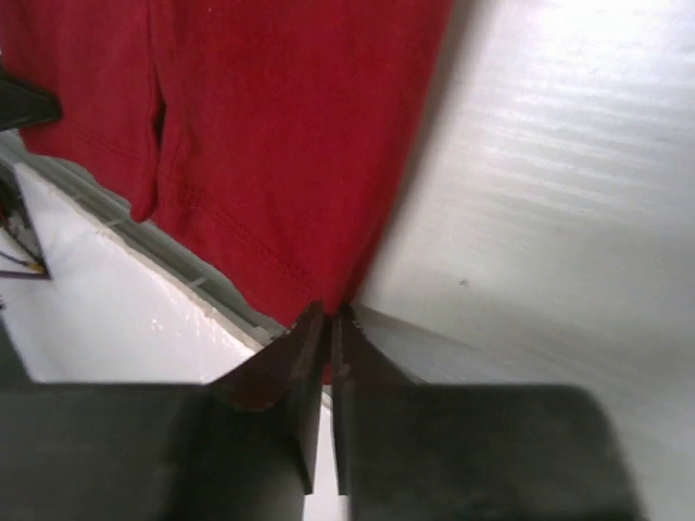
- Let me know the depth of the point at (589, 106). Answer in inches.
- around 3.1 in
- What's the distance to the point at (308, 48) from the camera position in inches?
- around 4.6 in
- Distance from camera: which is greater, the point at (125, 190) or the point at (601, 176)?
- the point at (125, 190)
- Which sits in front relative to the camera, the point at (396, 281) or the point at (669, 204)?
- the point at (669, 204)
